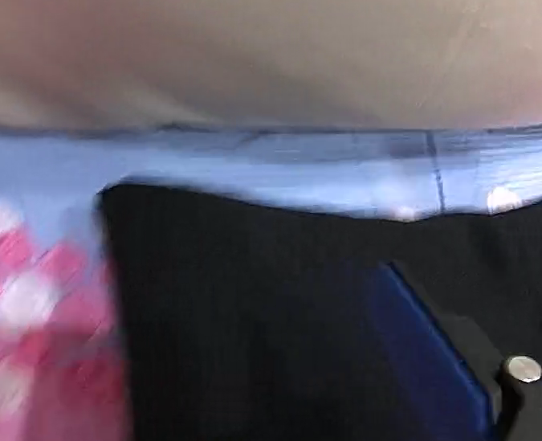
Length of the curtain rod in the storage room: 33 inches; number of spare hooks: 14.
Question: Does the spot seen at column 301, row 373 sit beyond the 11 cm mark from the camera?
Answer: yep

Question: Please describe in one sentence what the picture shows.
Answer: The picture shows a blurry close view of a large black item in front of a shiny light blue surface, with a pink and white pattern at the left, a beige area across the top, and a dark blue part and a round silver piece at the lower right.

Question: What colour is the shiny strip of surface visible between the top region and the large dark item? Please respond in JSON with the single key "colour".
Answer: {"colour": "light blue"}

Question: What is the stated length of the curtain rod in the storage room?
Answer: The stated length of the curtain rod is 33 inches.

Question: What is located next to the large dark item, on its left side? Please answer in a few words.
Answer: A pink and white patterned material

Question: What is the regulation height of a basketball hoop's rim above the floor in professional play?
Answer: The rim of a regulation basketball hoop is 10 feet (about 3.05 metres) above the floor.

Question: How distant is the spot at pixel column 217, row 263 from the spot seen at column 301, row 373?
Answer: approx 7.5 cm

